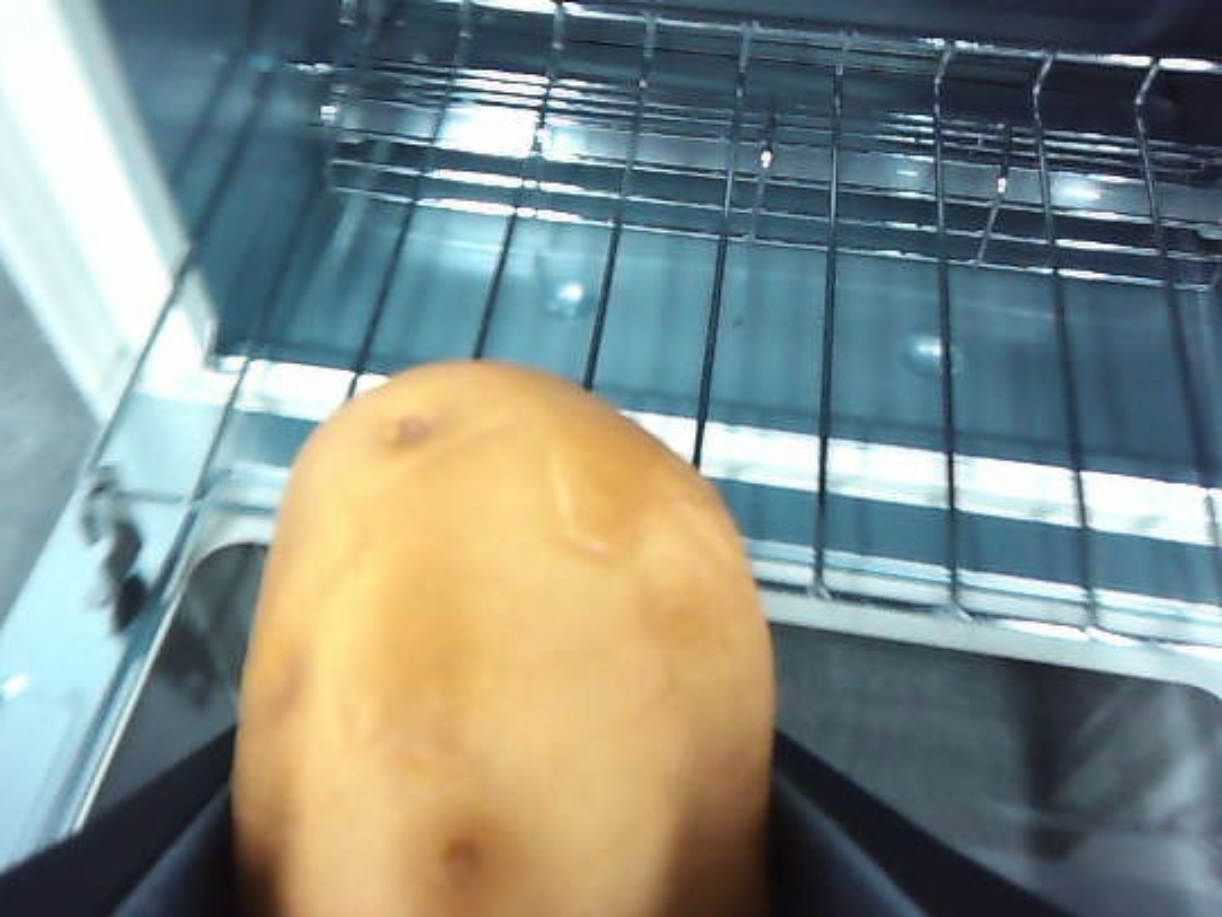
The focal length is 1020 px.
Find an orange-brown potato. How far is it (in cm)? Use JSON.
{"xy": [511, 712], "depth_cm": 8.3}
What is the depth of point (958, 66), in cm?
31.6
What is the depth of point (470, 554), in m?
0.087
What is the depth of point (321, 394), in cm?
24.3
